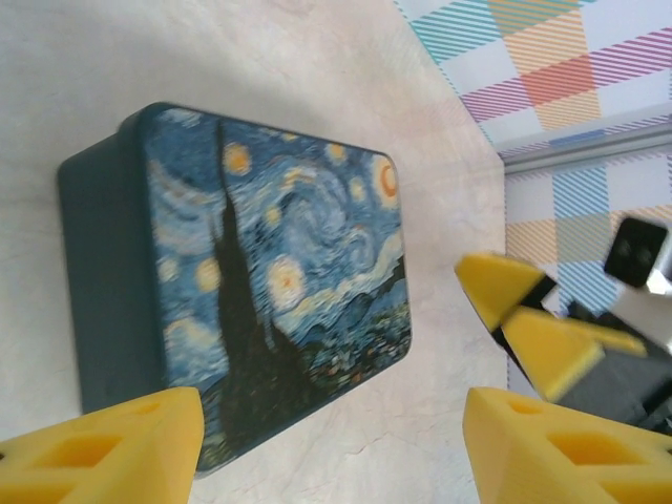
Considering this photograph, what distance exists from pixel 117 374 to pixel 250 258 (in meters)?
0.065

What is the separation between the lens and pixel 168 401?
0.081 metres

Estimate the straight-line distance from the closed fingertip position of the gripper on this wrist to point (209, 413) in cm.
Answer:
6.8

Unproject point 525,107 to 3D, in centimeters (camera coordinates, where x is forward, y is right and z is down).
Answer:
(67.0, 32.0, -23.9)

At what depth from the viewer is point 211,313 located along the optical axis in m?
0.146

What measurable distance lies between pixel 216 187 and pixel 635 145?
0.810m

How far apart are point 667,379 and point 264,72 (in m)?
0.290

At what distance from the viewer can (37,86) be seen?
0.572 feet

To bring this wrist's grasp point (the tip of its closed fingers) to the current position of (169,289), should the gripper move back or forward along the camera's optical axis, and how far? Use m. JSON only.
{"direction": "forward", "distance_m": 0.042}

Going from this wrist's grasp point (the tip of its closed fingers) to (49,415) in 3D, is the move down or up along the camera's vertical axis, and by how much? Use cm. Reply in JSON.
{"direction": "down", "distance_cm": 3.2}

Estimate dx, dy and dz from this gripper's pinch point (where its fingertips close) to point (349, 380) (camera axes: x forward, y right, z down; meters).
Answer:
(0.116, 0.009, 0.029)

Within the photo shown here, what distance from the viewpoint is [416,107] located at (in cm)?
48.9

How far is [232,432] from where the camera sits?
15.0cm

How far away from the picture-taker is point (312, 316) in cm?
18.9

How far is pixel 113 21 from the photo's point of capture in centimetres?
20.3

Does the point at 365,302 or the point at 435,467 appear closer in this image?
the point at 365,302

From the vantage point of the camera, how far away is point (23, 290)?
16.4 cm

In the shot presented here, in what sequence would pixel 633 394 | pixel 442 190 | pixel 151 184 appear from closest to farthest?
pixel 151 184
pixel 633 394
pixel 442 190

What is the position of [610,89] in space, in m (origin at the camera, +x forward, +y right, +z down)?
(0.616, 0.424, -0.247)

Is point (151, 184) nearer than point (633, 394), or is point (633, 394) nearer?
point (151, 184)

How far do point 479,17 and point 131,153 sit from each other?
0.516 meters

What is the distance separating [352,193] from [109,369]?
0.457ft

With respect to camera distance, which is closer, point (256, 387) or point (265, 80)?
point (256, 387)

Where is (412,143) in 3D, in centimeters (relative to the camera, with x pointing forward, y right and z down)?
(47.0, 9.4, -12.5)

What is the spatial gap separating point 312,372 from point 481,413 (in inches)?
4.43

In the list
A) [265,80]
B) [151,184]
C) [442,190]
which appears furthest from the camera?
[442,190]

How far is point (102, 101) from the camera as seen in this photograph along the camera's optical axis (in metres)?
0.195
